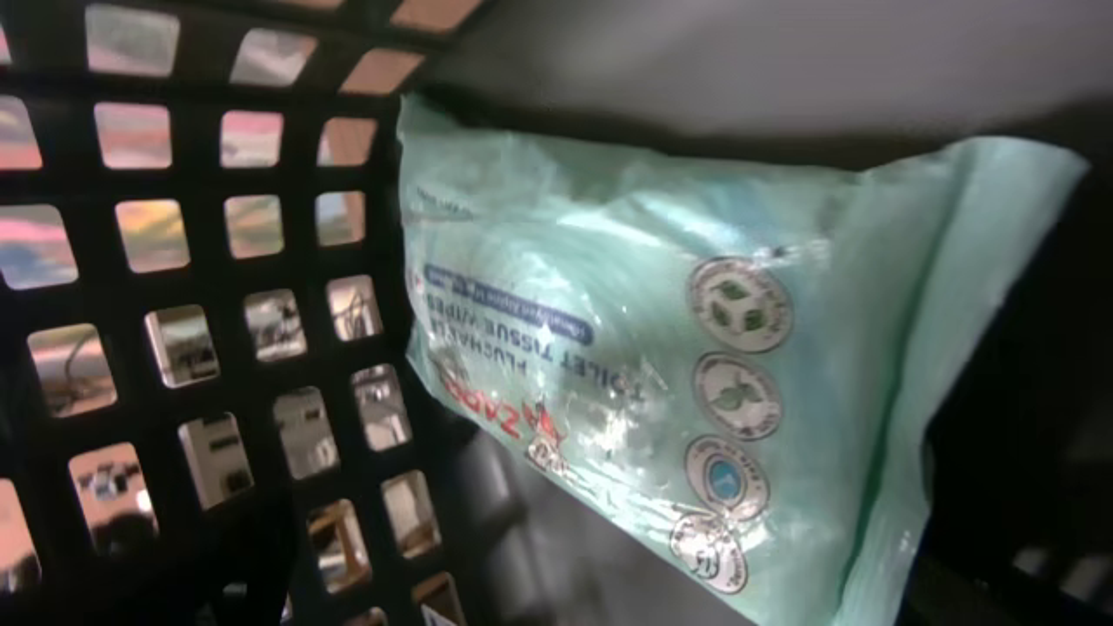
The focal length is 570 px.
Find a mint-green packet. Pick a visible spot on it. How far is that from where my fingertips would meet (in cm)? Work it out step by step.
Where the fingertips would meet: pixel (554, 513), depth: about 9.5 cm
Mint-green packet: pixel (701, 322), depth: about 8.1 cm
Ahead = object depth - fingertip depth = 8.1 - 9.5 = -1.4 cm
Right of the fingertips: about 2.1 cm
Down from the fingertips: about -3.2 cm
Distance = sqrt(ahead^2 + right^2 + down^2) = sqrt((-1.4)^2 + 2.1^2 + (-3.2)^2) = 4.1 cm
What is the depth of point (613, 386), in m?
0.096
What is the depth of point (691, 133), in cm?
10.0
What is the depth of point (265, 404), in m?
0.155
